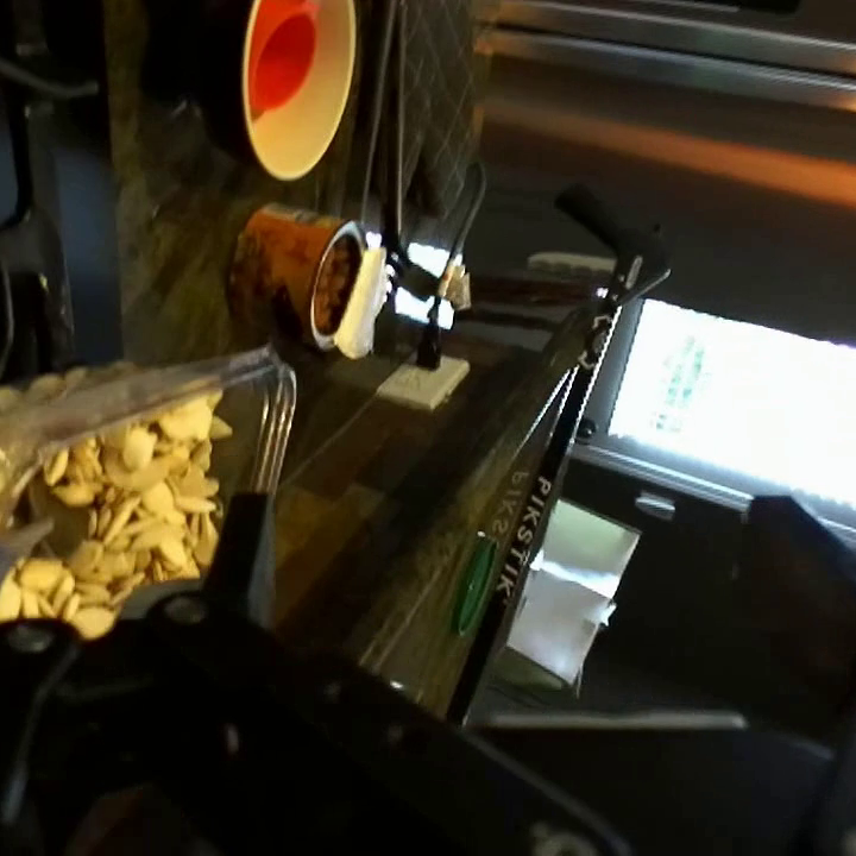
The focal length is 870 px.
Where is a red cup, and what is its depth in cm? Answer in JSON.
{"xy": [282, 39], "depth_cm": 44.0}
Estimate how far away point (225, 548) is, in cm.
13.5
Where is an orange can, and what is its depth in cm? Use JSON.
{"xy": [299, 245], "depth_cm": 53.4}
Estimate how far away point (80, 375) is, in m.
0.34
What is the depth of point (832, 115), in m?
1.67
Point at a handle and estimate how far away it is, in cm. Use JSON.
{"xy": [658, 67], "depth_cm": 173.2}
